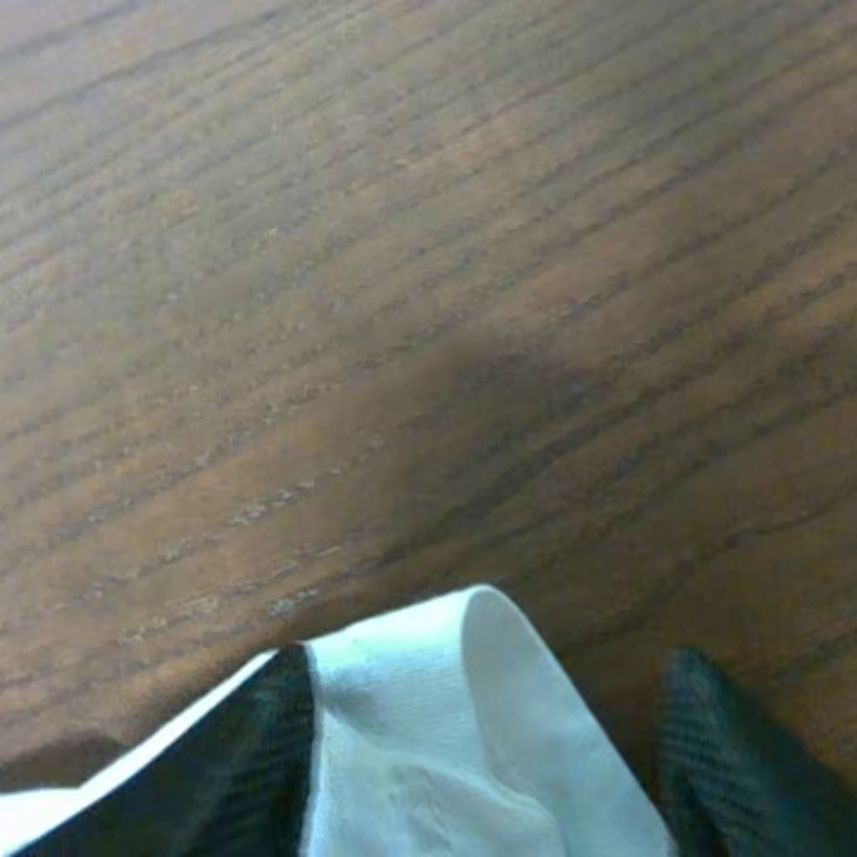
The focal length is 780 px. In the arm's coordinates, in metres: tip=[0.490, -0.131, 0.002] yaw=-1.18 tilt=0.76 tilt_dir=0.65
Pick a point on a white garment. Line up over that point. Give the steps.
White garment: at (467, 765)
Where the gripper would land: (488, 708)
Error right in the image ≈ -0.003 m
Error up in the image ≈ -0.006 m
Image right, in the arm's axes = (cos(yaw), sin(yaw)) = (cos(-1.18), sin(-1.18)) = (0.381, -0.925)
Image up, in the arm's axes = (-sin(yaw), cos(yaw)) = (0.925, 0.381)
Move = error right × image right + error up × image up = -0.003 × (0.381, -0.925) + (-0.006) × (0.925, 0.381) = (-0.007, 0.000) m
Target = tip + move = (0.490, -0.131) + (-0.007, 0.000) = (0.483, -0.131) m
Distance to move = √((-0.007)² + 0.000²) = 0.007 m
Lined up already (within 0.02 m)? 0.007 < 0.02, so yes
